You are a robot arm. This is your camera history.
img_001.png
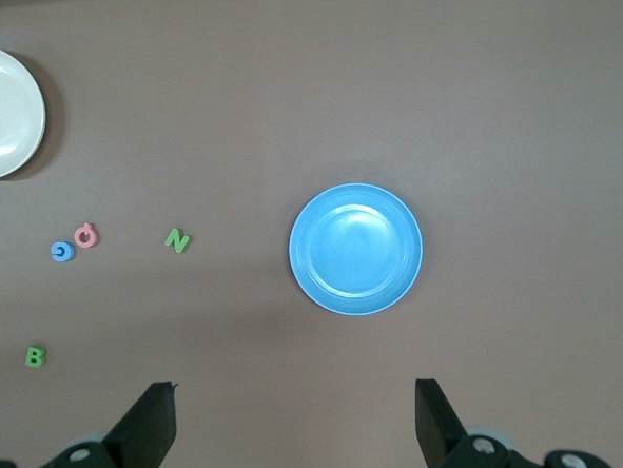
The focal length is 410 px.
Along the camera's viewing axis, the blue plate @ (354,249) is 0.625 m out.
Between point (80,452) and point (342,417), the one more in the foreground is point (80,452).
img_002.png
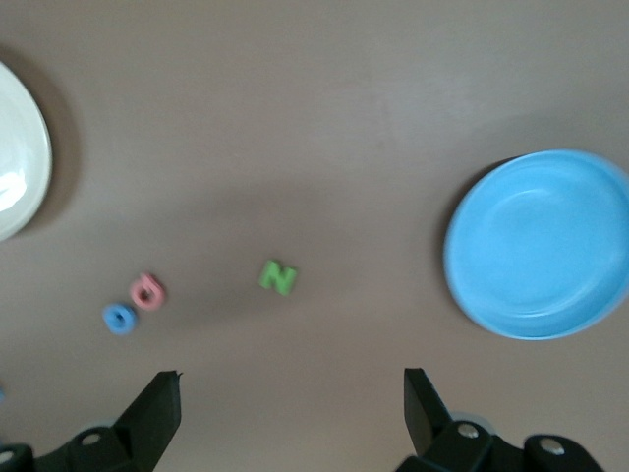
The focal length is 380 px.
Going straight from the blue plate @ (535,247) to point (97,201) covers 0.466 m.
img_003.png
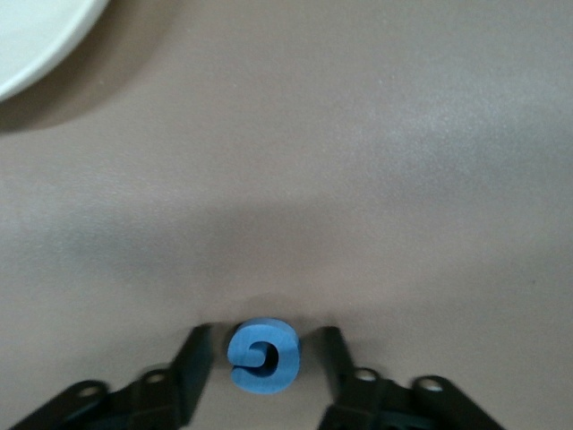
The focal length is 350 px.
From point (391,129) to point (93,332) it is 0.159 m.
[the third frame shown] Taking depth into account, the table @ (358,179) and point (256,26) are 0.076 m apart.
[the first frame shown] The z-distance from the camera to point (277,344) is 0.648 m.
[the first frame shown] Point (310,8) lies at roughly 0.607 m from the camera.
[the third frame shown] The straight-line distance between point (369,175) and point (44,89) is 0.143 m.
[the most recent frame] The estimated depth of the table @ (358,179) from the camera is 0.146 m.
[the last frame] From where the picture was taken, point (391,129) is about 0.143 m away.
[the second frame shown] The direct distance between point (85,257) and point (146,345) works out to 0.120 m.
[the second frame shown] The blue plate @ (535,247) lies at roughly 0.400 m from the camera.
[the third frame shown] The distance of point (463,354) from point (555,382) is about 0.042 m.
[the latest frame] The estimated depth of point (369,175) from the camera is 0.145 m.
